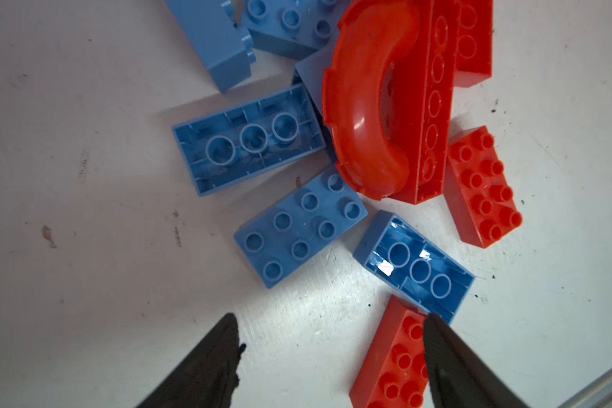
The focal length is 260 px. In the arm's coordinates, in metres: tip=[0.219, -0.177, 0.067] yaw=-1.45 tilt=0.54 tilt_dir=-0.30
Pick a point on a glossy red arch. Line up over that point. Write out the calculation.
Glossy red arch: at (362, 116)
Spot straight below the gripper: (305, 278)
Offset right in the picture ~ 0.017 m
Offset up in the picture ~ 0.079 m
Picture right, in the arm's axes = (cos(yaw), sin(yaw)) = (cos(-1.45), sin(-1.45)) = (0.121, -0.993)
Picture up, in the arm's axes = (-sin(yaw), cos(yaw)) = (0.993, 0.121)
Move = offset right * picture right + offset up * picture up = 0.017 * (0.121, -0.993) + 0.079 * (0.993, 0.121) = (0.081, -0.007) m
New position = tip + move = (0.219, -0.177) + (0.081, -0.007) = (0.300, -0.184) m
Distance to move = sqrt(0.081**2 + (-0.007)**2) = 0.081 m
Lined up already (within 0.02 m)? 0.081 >= 0.02, so no
